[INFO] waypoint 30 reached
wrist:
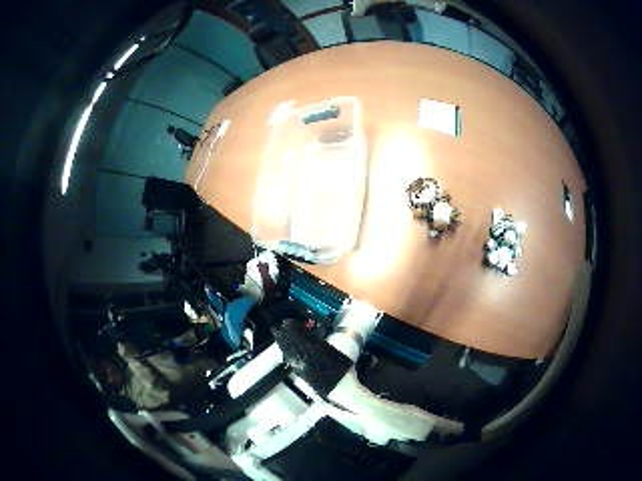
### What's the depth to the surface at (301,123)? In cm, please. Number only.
44.9

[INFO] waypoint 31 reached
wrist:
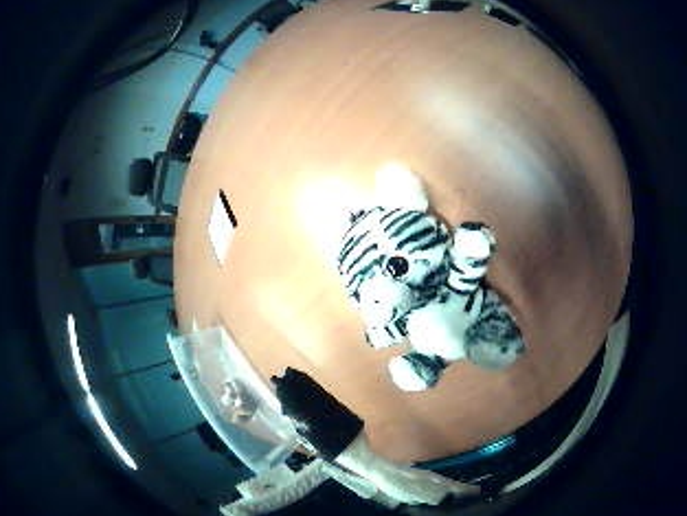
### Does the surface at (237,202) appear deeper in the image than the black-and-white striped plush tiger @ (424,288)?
Yes.

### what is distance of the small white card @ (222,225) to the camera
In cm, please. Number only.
35.6

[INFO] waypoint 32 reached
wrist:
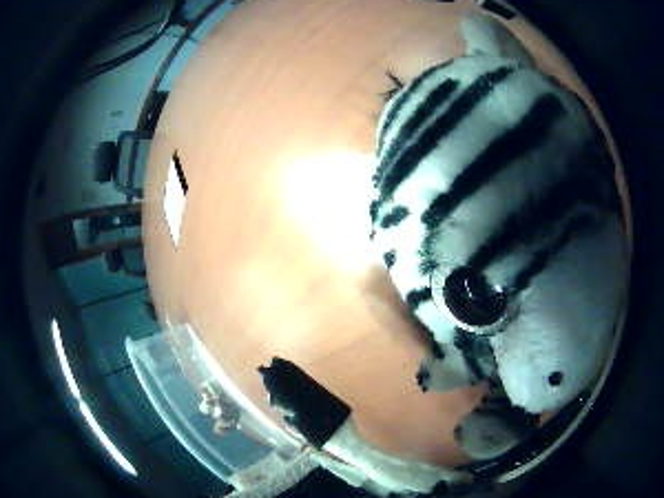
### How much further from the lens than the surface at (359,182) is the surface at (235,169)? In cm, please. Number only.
4.7

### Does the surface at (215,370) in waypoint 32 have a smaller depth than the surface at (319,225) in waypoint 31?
No.

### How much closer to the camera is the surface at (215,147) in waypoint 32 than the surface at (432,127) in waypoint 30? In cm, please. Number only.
20.8

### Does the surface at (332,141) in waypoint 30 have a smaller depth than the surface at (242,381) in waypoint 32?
No.

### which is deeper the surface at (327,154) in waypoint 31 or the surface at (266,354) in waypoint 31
surface at (266,354) in waypoint 31

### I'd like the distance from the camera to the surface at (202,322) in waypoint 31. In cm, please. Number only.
57.0

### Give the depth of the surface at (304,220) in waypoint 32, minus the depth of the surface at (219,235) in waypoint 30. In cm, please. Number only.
-231.6

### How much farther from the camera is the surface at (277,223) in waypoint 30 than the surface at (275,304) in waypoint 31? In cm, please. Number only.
25.6

